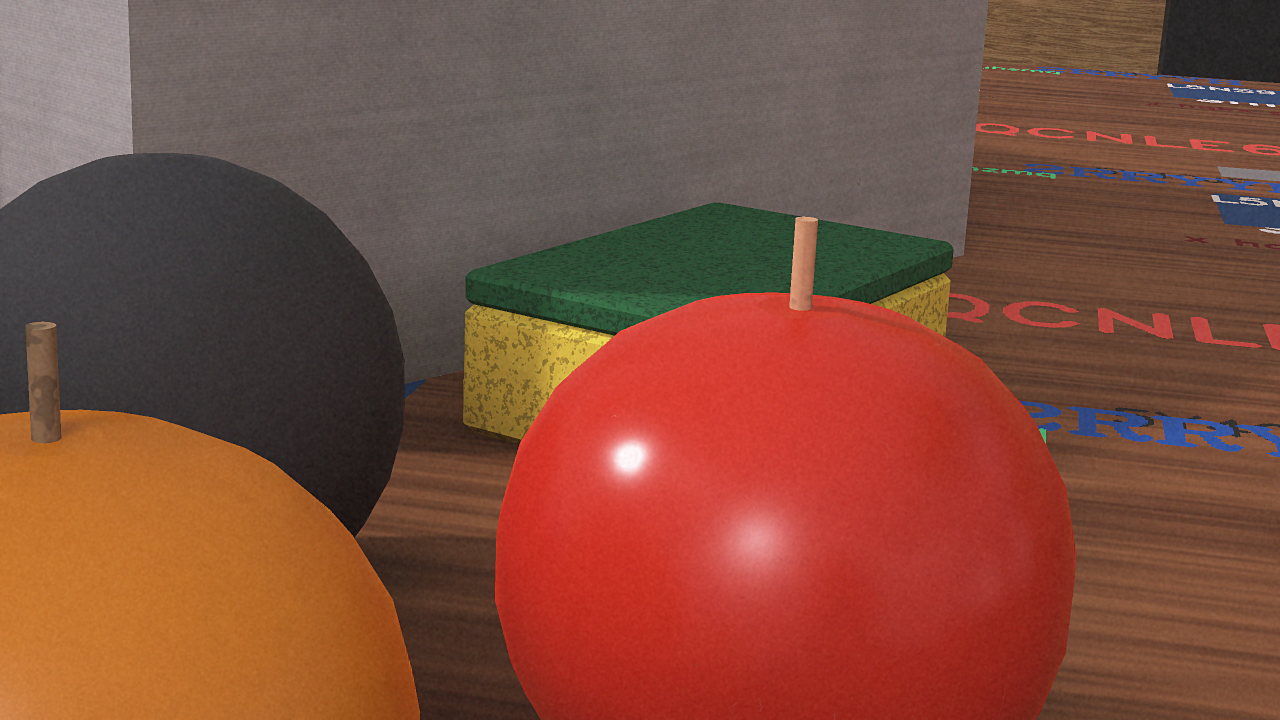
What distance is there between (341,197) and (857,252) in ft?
0.339

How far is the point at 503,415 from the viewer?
1.128 ft

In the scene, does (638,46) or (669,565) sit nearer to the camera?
(669,565)

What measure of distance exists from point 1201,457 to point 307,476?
192 mm

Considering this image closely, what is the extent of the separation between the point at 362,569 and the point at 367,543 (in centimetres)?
13.1

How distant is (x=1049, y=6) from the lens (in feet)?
11.733

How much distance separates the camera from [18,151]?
351mm

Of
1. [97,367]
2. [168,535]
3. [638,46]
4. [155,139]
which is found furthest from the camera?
[638,46]

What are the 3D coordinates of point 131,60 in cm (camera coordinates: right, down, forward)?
(-8.7, -5.1, 31.7)

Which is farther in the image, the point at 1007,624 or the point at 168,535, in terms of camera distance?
the point at 1007,624

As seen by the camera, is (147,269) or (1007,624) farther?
(147,269)

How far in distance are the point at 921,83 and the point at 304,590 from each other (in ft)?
1.169

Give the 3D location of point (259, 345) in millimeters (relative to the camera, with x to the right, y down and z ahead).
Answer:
(-48, -2, 233)

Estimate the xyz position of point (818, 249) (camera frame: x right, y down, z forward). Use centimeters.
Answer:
(3.6, -2.2, 37.4)

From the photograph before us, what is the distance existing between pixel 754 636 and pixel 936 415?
3.1 centimetres

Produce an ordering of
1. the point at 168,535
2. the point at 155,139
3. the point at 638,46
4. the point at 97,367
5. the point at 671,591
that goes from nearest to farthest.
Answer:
the point at 168,535, the point at 671,591, the point at 97,367, the point at 155,139, the point at 638,46

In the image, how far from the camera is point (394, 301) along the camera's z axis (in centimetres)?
37.2

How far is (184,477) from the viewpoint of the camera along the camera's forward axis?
15.7 cm

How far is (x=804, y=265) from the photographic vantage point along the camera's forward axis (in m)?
0.205

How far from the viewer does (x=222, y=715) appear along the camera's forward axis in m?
0.145

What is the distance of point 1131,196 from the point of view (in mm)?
614

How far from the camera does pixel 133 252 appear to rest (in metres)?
0.232
